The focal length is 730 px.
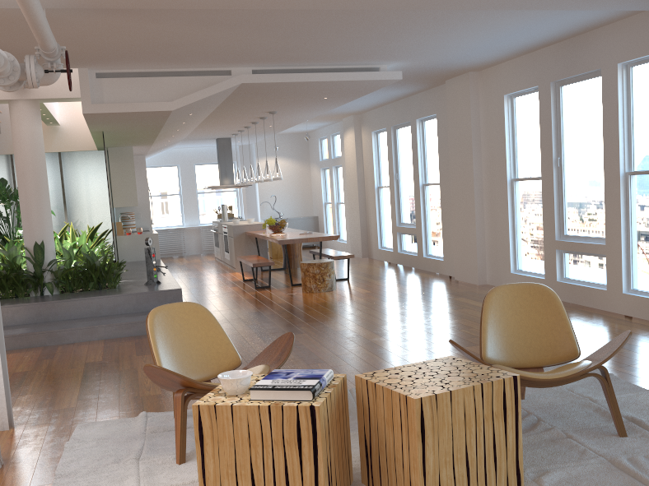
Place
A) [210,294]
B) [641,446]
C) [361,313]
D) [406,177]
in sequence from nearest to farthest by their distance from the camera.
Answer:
[641,446]
[361,313]
[210,294]
[406,177]

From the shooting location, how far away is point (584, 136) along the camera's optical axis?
7381 millimetres

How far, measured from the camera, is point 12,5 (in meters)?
4.59

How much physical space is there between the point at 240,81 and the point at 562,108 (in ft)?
11.1

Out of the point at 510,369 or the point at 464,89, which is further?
the point at 464,89

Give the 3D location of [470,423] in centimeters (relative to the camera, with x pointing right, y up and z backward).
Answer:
(61, -75, -302)

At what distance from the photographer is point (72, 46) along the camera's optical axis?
6.26 metres

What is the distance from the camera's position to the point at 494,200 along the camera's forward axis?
909 centimetres

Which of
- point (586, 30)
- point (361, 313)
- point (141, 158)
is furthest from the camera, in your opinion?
point (141, 158)

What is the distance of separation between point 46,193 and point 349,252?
7.72 meters

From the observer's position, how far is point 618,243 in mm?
6862

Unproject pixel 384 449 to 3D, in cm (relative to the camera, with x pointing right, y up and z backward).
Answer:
(26, -90, -314)

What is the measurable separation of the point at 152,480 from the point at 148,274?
5.37 m

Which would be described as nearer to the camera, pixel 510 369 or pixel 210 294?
pixel 510 369

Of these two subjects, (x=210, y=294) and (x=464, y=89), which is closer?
(x=464, y=89)

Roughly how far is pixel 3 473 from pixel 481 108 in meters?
7.16

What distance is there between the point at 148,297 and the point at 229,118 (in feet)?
13.4

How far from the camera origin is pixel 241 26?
5.93 m

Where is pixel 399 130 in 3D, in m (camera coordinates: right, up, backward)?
(1.25, 1.86, -12.13)

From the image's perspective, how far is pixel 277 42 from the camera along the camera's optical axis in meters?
6.63

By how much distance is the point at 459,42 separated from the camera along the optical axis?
283 inches

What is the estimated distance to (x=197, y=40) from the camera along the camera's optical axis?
6344 millimetres

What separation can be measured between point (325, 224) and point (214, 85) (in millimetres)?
9366
